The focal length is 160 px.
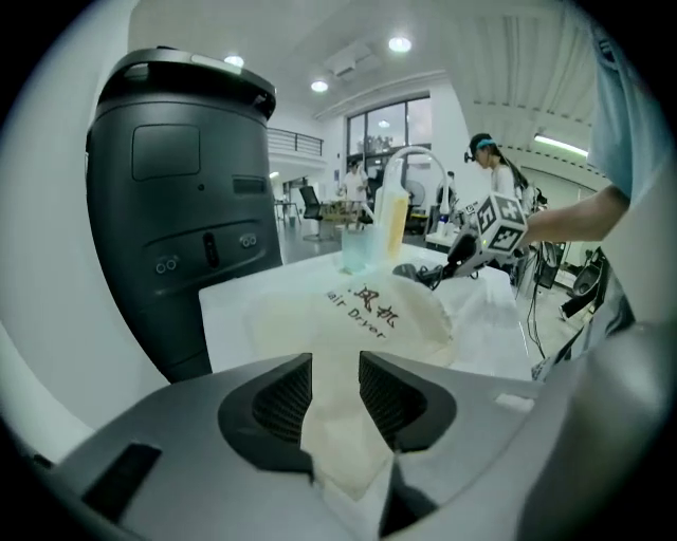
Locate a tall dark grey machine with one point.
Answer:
(180,190)

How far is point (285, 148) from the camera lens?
4.478 m

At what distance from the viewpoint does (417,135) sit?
344.1 cm

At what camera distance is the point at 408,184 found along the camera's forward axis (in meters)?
4.063

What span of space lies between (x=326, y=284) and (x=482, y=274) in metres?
0.507

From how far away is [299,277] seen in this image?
1.131ft

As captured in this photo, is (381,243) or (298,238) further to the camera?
(298,238)

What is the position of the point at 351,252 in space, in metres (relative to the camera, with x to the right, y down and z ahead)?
(0.035, -0.051, 0.387)

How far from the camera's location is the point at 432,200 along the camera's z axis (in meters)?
3.646

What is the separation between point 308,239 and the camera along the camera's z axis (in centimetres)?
320.7

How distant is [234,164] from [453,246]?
1.976 feet

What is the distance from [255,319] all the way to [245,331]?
2.5 centimetres

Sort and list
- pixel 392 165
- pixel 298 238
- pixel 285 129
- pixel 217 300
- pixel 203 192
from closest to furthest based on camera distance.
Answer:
pixel 217 300, pixel 203 192, pixel 392 165, pixel 298 238, pixel 285 129

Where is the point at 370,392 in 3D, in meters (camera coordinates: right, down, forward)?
(0.022, 0.080, 0.091)

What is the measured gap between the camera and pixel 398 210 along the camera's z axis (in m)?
0.443

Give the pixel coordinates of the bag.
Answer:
(340, 423)

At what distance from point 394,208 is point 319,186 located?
6.132 meters

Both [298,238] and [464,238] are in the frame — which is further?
[298,238]

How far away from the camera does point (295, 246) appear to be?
2.856 meters
